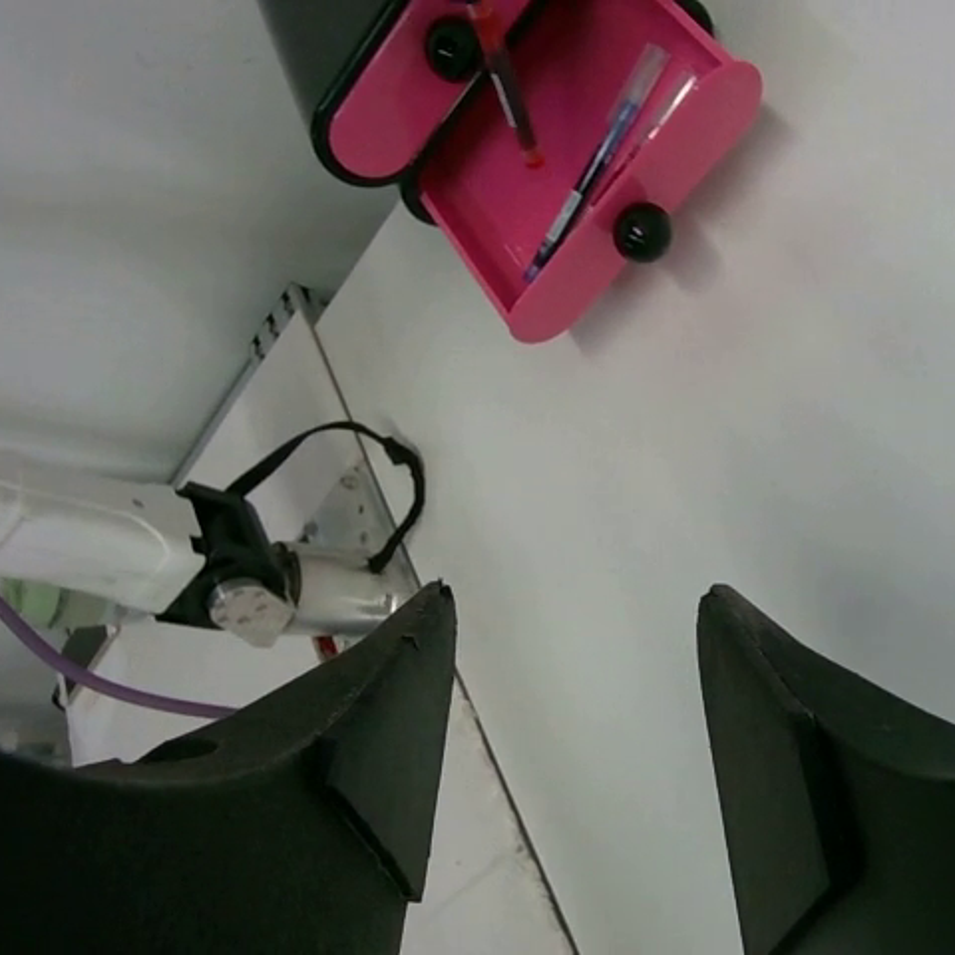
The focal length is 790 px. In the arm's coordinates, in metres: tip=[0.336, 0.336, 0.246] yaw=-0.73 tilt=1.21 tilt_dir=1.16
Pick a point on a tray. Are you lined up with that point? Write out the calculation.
Tray: at (721, 104)
Going straight down, the gripper lands at: (949, 641)
Error right in the picture ≈ -0.052 m
Error up in the picture ≈ 0.249 m
Picture right, in the arm's axes = (cos(yaw), sin(yaw)) = (cos(-0.73), sin(-0.73)) = (0.745, -0.667)
Picture up, in the arm's axes = (-sin(yaw), cos(yaw)) = (0.667, 0.745)
Move = error right × picture right + error up × picture up = -0.052 × (0.745, -0.667) + 0.249 × (0.667, 0.745) = (0.127, 0.220) m
Target = tip + move = (0.336, 0.336) + (0.127, 0.220) = (0.463, 0.556) m
Distance to move = √(0.127² + 0.220²) = 0.254 m
Lined up (within 0.02 m)? 0.254 ≥ 0.02, so no
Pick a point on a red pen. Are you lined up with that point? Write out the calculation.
Red pen: at (506, 90)
Going straight down, the gripper lands at: (949, 641)
Error right in the picture ≈ -0.157 m
Error up in the picture ≈ 0.288 m
Picture right, in the arm's axes = (cos(yaw), sin(yaw)) = (cos(-0.73), sin(-0.73)) = (0.745, -0.667)
Picture up, in the arm's axes = (-sin(yaw), cos(yaw)) = (0.667, 0.745)
Move = error right × picture right + error up × picture up = -0.157 × (0.745, -0.667) + 0.288 × (0.667, 0.745) = (0.075, 0.319) m
Target = tip + move = (0.336, 0.336) + (0.075, 0.319) = (0.411, 0.655) m
Distance to move = √(0.075² + 0.319²) = 0.328 m
Lined up (within 0.02 m)? 0.328 ≥ 0.02, so no
